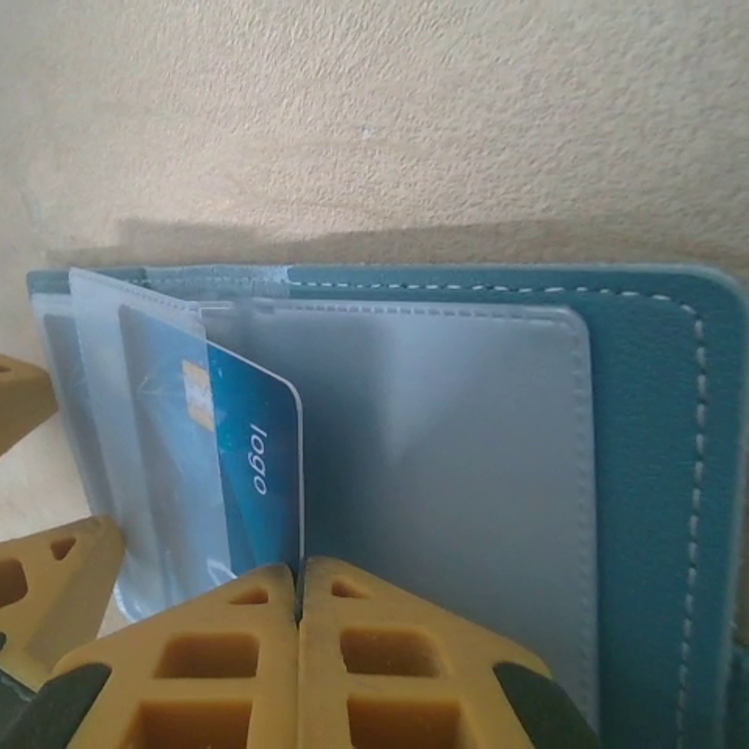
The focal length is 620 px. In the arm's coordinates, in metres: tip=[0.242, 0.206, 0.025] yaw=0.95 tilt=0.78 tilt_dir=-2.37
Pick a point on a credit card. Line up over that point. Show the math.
Credit card: at (258, 451)
Where the gripper would land: (361, 553)
Offset right in the image ≈ -0.012 m
Offset up in the image ≈ 0.020 m
Image right, in the arm's axes = (cos(yaw), sin(yaw)) = (cos(0.95), sin(0.95)) = (0.582, 0.813)
Image up, in the arm's axes = (-sin(yaw), cos(yaw)) = (-0.813, 0.582)
Move = offset right * image right + offset up * image up = -0.012 * (0.582, 0.813) + 0.020 * (-0.813, 0.582) = (-0.023, 0.002) m
Target = tip + move = (0.242, 0.206) + (-0.023, 0.002) = (0.219, 0.208) m
Length of the move = sqrt((-0.023)^2 + 0.002^2) = 0.023 m
Lined up to begin with (within 0.02 m)? 0.023 >= 0.02, so no
